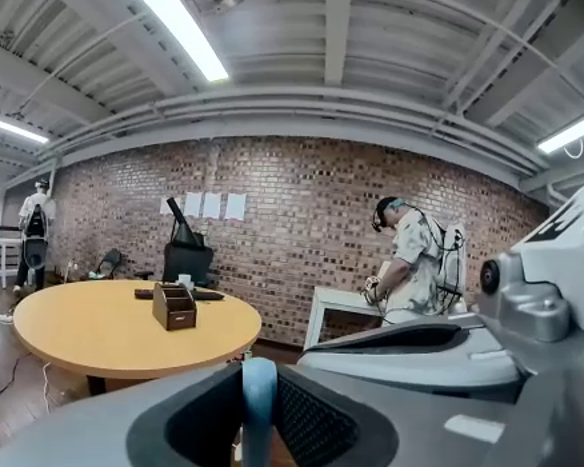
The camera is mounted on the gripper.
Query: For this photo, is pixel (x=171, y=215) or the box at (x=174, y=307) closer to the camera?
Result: the box at (x=174, y=307)
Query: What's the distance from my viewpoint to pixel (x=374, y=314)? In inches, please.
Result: about 56.1 in
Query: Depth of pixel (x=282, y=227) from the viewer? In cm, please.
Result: about 222.5 cm
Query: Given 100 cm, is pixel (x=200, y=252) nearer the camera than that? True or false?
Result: false
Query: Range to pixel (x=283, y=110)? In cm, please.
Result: about 214.3 cm
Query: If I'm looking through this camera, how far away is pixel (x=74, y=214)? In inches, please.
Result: about 97.8 in
